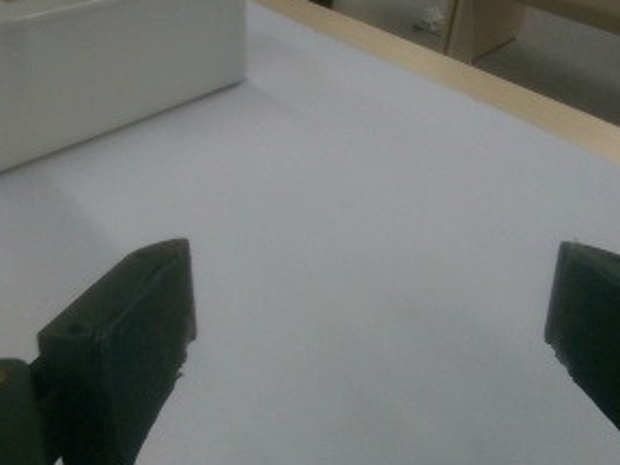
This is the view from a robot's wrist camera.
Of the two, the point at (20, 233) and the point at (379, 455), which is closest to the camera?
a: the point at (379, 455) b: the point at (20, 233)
a: the point at (379, 455)
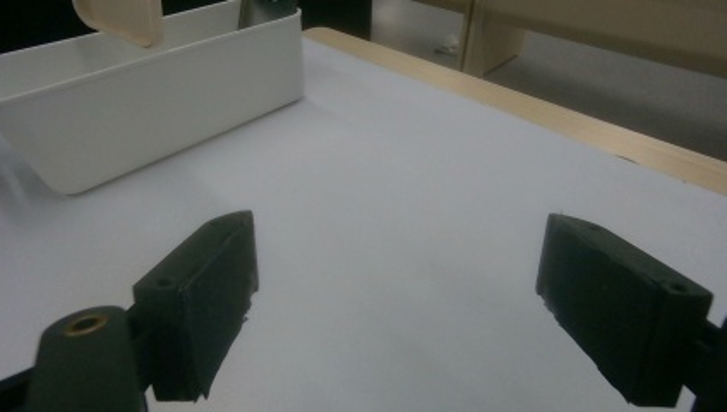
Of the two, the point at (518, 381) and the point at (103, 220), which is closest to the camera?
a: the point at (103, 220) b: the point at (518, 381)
b: the point at (518, 381)
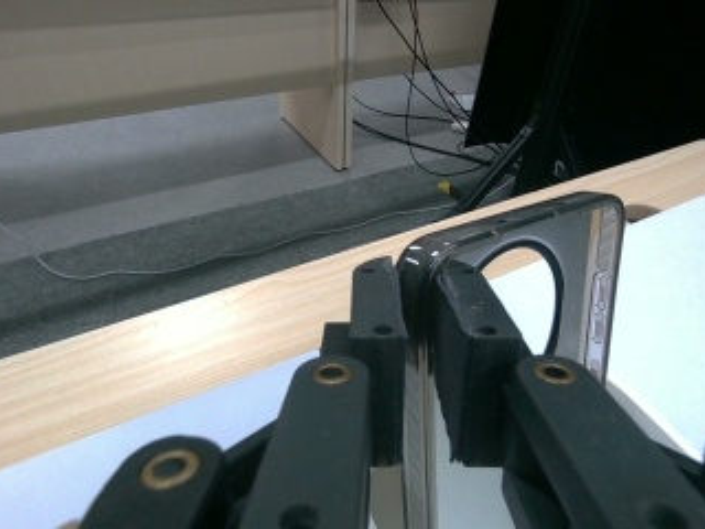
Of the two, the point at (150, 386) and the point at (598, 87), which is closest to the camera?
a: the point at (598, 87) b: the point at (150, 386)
b: the point at (150, 386)
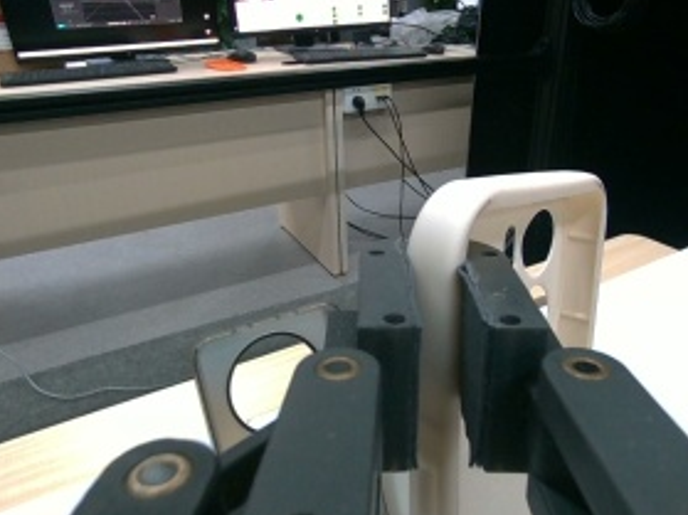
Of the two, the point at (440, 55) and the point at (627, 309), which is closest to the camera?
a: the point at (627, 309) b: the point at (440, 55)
a: the point at (627, 309)
